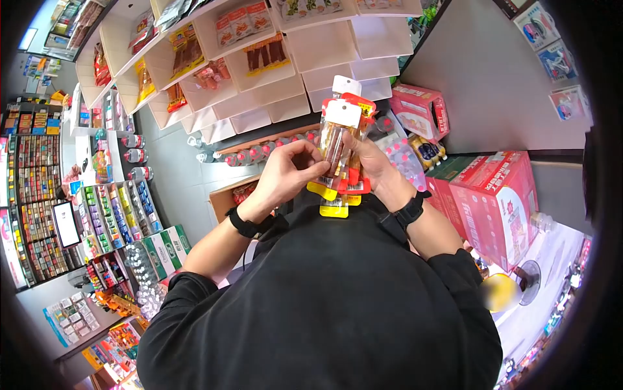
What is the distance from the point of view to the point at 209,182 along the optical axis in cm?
155.3

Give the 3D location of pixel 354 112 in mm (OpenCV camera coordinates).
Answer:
(104, -113, 324)

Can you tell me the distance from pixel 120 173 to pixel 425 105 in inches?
89.60

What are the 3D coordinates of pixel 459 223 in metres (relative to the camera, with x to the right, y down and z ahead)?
(0.896, 0.251, 0.783)

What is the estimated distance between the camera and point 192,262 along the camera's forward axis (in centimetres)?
32.7

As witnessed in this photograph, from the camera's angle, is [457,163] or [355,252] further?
[457,163]

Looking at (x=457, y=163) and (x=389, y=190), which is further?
(x=457, y=163)

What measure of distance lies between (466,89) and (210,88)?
1.251 metres

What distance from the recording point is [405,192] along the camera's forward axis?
0.328 metres

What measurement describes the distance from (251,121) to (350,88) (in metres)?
0.766

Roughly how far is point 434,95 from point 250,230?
3.146 feet

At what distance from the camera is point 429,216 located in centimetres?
30.2

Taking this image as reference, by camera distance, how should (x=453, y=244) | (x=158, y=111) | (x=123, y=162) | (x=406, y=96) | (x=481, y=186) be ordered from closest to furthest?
1. (x=453, y=244)
2. (x=481, y=186)
3. (x=158, y=111)
4. (x=406, y=96)
5. (x=123, y=162)

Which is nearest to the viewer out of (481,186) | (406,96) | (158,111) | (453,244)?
(453,244)

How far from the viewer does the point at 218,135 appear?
1.110 m

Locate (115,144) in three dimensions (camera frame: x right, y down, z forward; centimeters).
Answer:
(-168.0, -30.5, 126.9)

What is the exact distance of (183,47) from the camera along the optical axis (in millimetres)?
538

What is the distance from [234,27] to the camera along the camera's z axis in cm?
48.3

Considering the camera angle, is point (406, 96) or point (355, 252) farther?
point (406, 96)

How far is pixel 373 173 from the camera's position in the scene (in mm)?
343

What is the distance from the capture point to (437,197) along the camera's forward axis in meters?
0.924

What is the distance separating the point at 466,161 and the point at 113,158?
255.5 centimetres

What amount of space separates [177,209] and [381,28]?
2.024m
